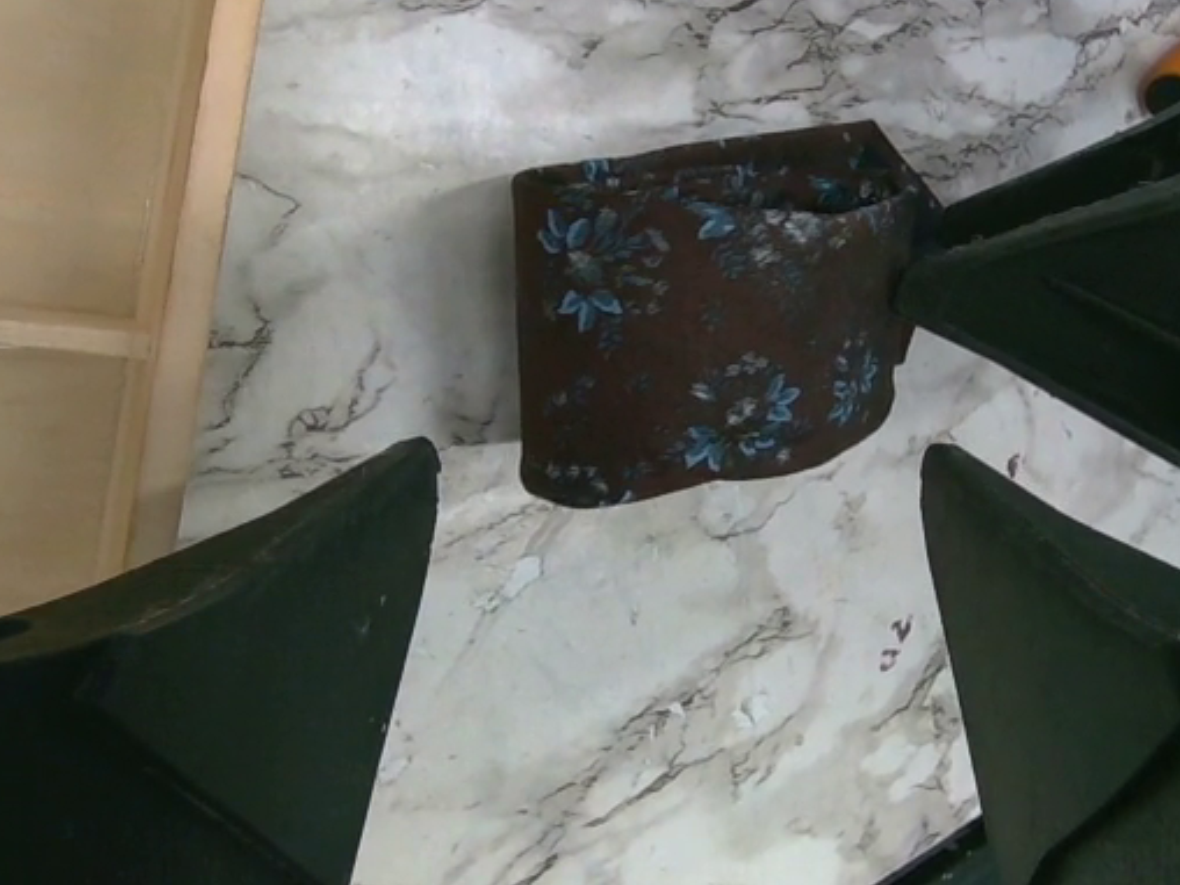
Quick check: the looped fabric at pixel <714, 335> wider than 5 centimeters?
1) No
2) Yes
2
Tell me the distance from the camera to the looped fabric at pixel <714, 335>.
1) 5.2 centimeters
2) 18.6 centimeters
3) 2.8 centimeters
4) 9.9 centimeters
2
